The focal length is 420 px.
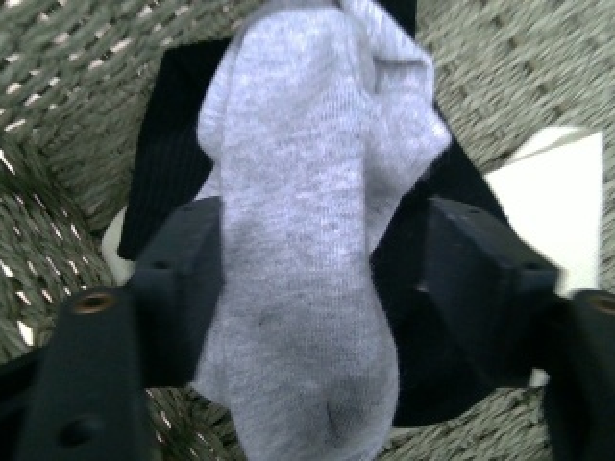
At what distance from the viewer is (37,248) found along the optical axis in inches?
5.05

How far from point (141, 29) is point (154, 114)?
0.094 ft

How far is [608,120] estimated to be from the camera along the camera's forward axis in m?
0.162

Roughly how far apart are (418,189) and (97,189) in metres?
0.127

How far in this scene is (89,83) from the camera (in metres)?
0.151

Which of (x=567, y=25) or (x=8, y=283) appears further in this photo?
(x=567, y=25)

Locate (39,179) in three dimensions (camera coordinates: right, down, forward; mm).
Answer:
(-101, -19, 153)

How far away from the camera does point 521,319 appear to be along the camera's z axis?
74 millimetres

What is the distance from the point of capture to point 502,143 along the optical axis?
0.538 feet

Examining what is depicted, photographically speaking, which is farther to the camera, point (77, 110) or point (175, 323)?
point (77, 110)

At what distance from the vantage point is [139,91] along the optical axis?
17.1cm

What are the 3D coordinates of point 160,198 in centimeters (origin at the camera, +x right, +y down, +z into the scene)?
(-5.1, -1.1, 14.4)

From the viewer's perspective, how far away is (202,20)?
6.16 inches

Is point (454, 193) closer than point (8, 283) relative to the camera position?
No

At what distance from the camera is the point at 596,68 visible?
16.3 centimetres

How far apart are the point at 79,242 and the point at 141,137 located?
4.7cm

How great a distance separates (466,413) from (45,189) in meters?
0.184

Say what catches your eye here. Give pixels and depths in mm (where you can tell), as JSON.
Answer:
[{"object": "basket floor", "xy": [583, 77], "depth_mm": 163}, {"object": "black sock", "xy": [164, 145], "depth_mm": 145}, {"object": "grey sock", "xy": [304, 221]}]
